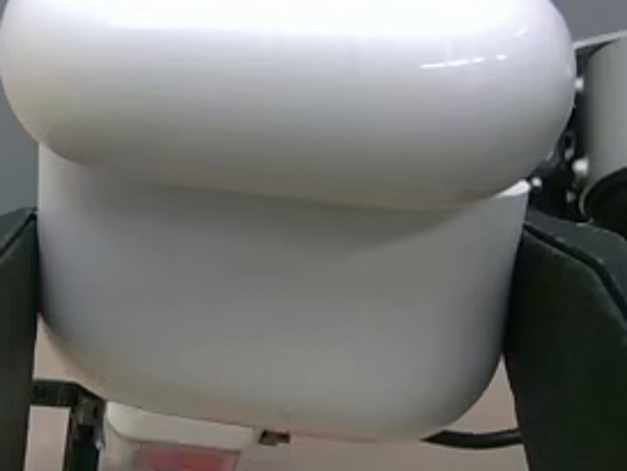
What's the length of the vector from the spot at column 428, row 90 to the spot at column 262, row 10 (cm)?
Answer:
1.6
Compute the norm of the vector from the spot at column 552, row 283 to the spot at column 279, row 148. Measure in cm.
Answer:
2.9
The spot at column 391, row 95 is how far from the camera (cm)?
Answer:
7.7
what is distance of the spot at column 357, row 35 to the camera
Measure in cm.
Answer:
7.7
